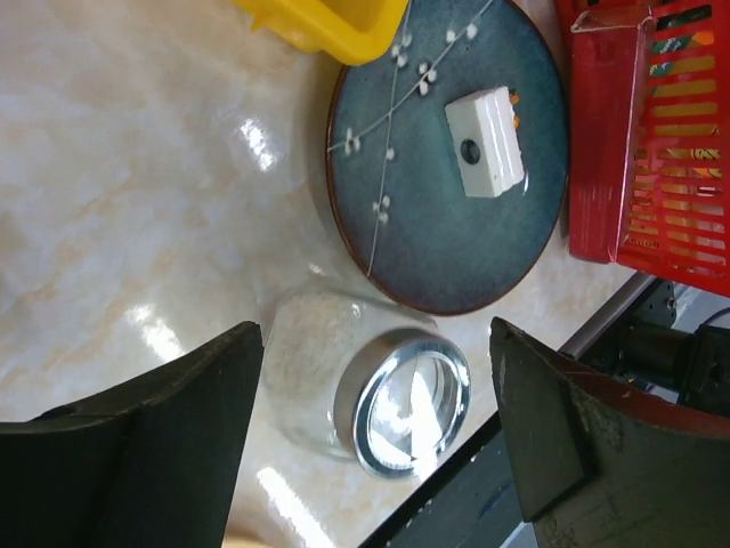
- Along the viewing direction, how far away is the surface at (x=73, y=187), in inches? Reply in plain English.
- About 8.0 inches.
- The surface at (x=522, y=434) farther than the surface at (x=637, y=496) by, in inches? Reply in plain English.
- Roughly 1.9 inches farther from the camera.
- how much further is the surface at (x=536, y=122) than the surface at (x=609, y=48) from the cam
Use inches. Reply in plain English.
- Around 2.1 inches deeper.
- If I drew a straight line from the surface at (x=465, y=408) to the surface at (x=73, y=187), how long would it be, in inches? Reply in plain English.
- Approximately 8.4 inches.
